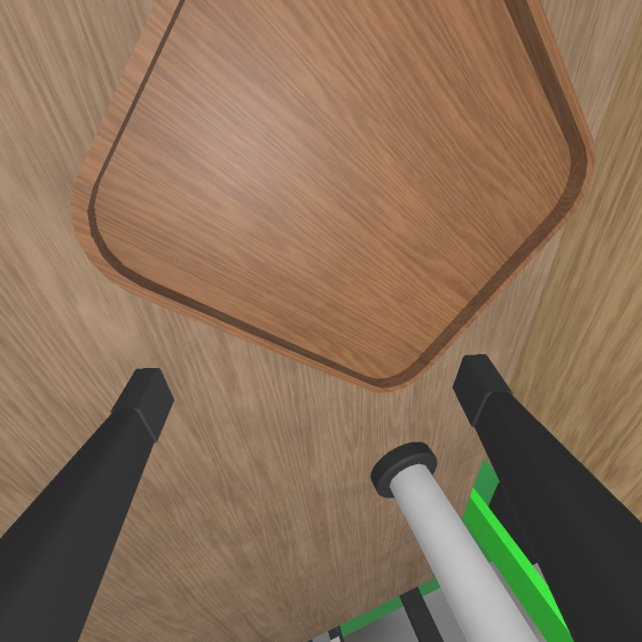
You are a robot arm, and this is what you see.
Operator: distance from the tray near x=335, y=172 to the spot at pixel x=358, y=558? Reply in plain English.
Robot: distance from the tray near x=335, y=172 to the spot at pixel x=358, y=558 is roughly 62.2 cm
Operator: distance from the spot at pixel x=283, y=107 to the spot at pixel x=180, y=28? Reply in plain English.
Robot: distance from the spot at pixel x=283, y=107 to the spot at pixel x=180, y=28 is roughly 5.4 cm
Operator: distance from the spot at pixel x=170, y=602 to the spot at pixel x=466, y=362? Reply in plain English.
Robot: distance from the spot at pixel x=170, y=602 to the spot at pixel x=466, y=362 is roughly 53.3 cm
Operator: distance from the spot at pixel x=393, y=147 to the spot at pixel x=86, y=47? Reply in plain English.
Robot: distance from the spot at pixel x=393, y=147 to the spot at pixel x=86, y=47 is roughly 16.2 cm
Operator: If I'm looking through this camera, how far away is the spot at pixel x=180, y=28? Reply in plain English.
Robot: The scene depth at the spot at pixel x=180, y=28 is 14.2 cm.
Operator: Tell me: the spot at pixel x=170, y=602 or the tray near x=335, y=172, which is nearer the camera? Reply in plain English.
Robot: Of the spot at pixel x=170, y=602 and the tray near x=335, y=172, the shallower in depth is the tray near x=335, y=172.
